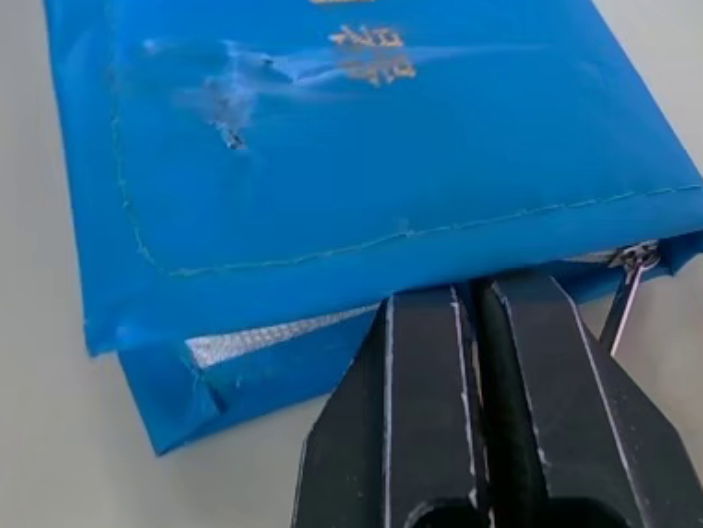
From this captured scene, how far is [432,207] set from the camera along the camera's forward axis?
0.091 m

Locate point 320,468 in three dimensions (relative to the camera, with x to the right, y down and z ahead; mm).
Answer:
(-3, 18, 65)

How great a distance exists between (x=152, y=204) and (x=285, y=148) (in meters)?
0.018

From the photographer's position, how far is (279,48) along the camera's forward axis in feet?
0.338

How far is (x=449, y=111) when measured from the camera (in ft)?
0.328

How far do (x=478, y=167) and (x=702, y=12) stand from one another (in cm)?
9.2

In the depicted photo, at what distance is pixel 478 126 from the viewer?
9.9 cm

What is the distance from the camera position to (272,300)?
0.085 m

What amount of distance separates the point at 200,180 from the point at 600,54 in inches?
2.63

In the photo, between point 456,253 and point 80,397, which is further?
point 80,397

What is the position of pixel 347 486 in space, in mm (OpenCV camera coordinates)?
(0, 19, 62)

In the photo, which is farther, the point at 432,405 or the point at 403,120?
the point at 403,120

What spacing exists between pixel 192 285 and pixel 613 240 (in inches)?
2.11

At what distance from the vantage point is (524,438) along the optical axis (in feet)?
0.207

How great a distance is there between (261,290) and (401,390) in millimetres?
23

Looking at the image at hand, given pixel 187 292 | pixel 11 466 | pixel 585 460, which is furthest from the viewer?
pixel 11 466

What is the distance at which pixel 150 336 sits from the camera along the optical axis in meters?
0.084

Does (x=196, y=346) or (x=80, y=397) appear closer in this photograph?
(x=196, y=346)

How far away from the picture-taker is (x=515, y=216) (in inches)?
3.61

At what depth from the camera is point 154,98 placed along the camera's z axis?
3.84 inches

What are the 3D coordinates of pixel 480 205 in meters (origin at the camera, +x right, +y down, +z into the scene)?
(0.017, -0.007, 0.092)

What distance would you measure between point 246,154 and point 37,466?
54 millimetres

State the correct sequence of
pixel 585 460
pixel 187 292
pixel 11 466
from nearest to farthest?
pixel 585 460 → pixel 187 292 → pixel 11 466
